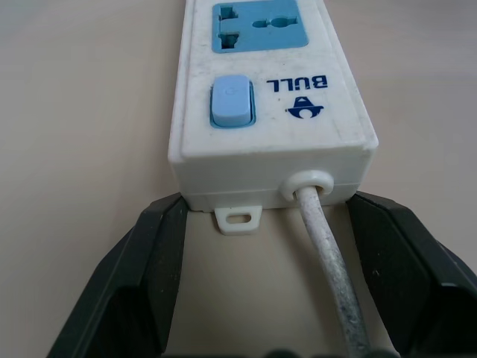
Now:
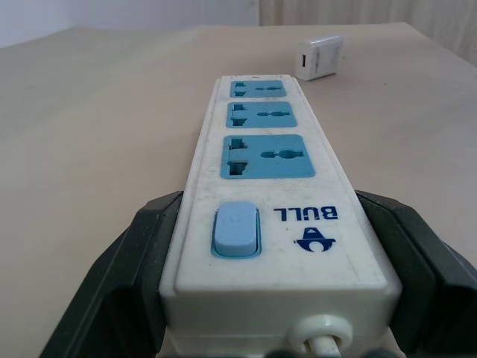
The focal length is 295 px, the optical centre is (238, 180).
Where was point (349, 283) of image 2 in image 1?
moved
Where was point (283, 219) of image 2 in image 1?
moved
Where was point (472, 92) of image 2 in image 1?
out of view
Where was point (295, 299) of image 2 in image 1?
moved
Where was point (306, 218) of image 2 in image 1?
moved
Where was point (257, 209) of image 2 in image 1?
moved
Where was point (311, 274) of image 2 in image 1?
moved
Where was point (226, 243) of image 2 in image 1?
moved
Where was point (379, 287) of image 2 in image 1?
moved
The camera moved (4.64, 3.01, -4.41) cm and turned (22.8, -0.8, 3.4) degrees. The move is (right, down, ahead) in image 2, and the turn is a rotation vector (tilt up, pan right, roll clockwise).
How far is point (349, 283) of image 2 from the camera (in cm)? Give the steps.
In image 1: it moved, so can't triangulate
Depth ≈ 6.4 cm
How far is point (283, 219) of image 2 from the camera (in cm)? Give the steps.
In image 1: it moved, so can't triangulate
Depth ≈ 8.1 cm
